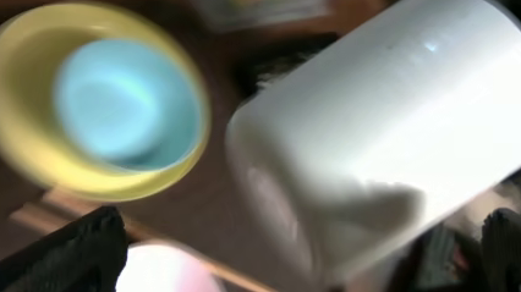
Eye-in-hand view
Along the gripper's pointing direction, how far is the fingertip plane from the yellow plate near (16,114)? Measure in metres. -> 0.181 m or so.
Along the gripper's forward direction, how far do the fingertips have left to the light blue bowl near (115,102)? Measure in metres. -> 0.245 m along the approach axis.
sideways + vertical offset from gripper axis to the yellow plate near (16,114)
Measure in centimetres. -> The alignment correction needed for the yellow plate near (16,114) in the end effector's frame is 20.9 cm to the left and 7.2 cm down.
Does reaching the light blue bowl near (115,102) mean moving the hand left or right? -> Should be left.
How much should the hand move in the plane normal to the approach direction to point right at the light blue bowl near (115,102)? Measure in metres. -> The gripper should go 0.167 m to the left and 0.095 m down.
